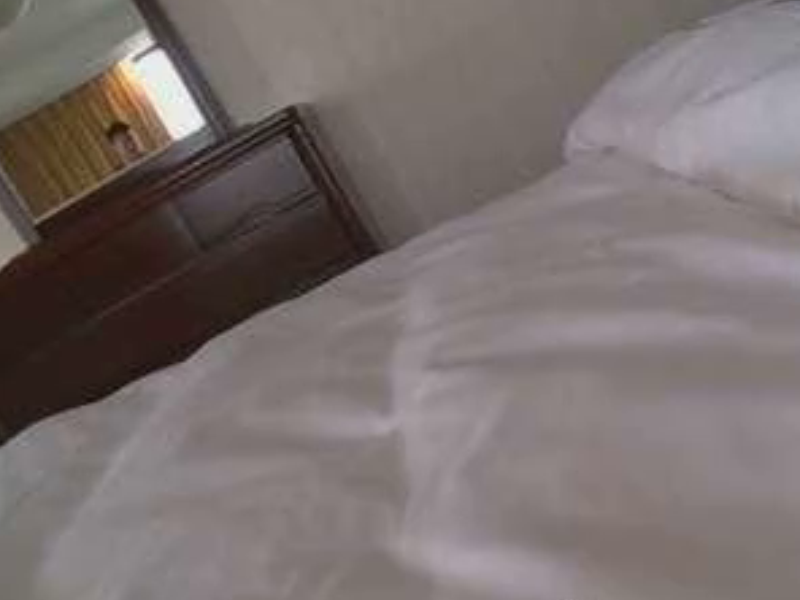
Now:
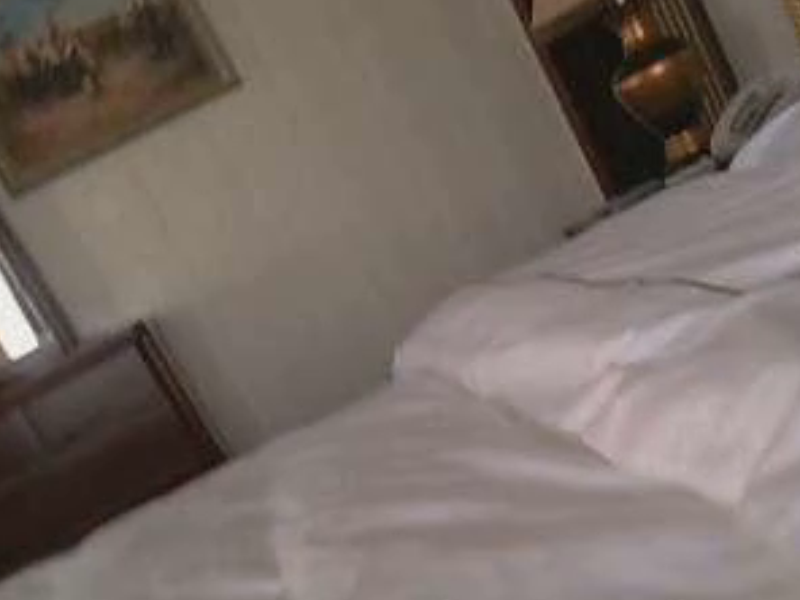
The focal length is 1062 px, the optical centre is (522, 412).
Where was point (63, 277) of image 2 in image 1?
[215, 59]
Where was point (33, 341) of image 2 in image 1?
[187, 130]
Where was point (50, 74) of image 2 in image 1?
out of view
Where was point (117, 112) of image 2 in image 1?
out of view
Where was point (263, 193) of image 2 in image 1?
out of view
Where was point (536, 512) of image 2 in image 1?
[789, 333]
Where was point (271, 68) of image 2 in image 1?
out of view
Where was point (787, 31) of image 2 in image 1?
out of view
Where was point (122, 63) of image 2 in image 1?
out of view
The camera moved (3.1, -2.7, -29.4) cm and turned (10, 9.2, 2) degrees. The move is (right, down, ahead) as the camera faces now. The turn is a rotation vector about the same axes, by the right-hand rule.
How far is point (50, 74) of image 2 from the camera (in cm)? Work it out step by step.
Same point in image 1: out of view, so can't triangulate
Depth ≈ 328.9 cm
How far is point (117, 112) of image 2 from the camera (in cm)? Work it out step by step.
Same point in image 1: out of view, so can't triangulate
Depth ≈ 335.5 cm
